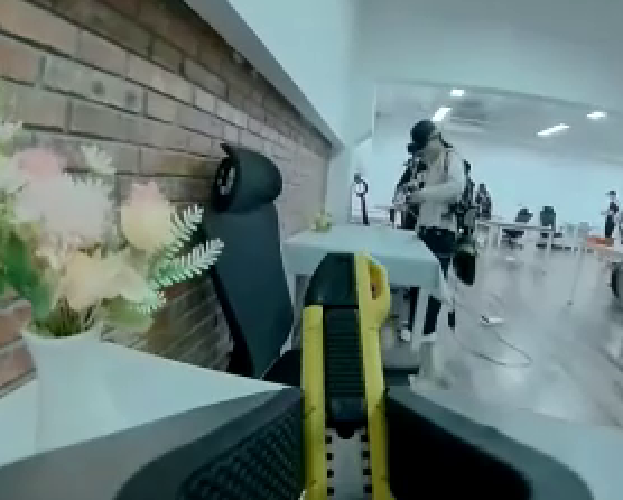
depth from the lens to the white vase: 22 centimeters
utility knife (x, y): utility knife not visible
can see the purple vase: no
